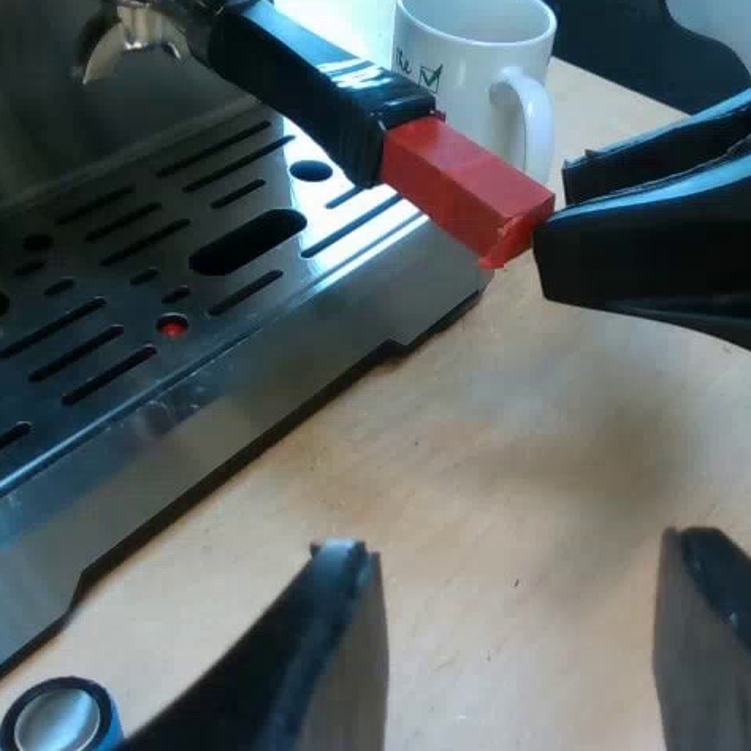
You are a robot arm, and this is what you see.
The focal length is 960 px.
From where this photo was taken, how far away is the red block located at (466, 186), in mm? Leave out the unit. 250
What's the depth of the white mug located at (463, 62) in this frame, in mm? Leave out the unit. 458
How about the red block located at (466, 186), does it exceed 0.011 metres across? Yes
